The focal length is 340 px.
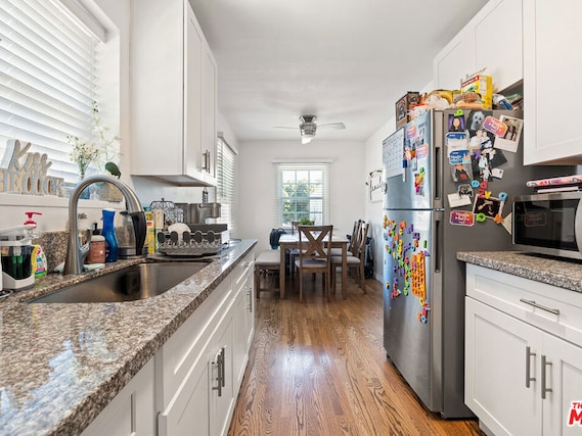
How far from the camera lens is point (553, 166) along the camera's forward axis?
1.76 meters

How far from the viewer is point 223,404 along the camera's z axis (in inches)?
54.6

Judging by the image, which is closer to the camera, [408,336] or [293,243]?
[408,336]

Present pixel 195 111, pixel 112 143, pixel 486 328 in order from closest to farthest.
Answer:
pixel 486 328 → pixel 112 143 → pixel 195 111

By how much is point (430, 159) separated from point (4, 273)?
178cm

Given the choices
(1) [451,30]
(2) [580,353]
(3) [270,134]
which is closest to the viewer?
(2) [580,353]

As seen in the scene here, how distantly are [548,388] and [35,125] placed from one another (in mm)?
2166

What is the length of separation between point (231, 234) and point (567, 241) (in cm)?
494

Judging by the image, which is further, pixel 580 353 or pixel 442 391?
pixel 442 391

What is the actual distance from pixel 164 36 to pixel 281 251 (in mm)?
2790

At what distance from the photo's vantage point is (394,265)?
225 cm

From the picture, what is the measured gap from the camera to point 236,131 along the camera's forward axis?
218 inches

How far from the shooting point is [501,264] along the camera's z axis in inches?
54.6

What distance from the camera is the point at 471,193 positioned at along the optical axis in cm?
171

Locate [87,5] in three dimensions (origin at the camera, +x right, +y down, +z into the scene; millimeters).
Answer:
(-984, -1028, 1619)

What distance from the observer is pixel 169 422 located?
2.39ft

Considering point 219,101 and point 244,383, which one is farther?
point 219,101

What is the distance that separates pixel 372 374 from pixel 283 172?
4.51 metres

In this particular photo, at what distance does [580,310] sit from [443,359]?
0.83 metres

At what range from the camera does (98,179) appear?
4.03ft

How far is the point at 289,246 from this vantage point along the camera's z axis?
4.25 meters

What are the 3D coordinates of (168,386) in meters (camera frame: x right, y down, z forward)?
(-0.27, 0.37, 0.74)

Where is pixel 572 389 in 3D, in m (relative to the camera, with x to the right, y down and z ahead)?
(0.90, 0.55, 1.09)
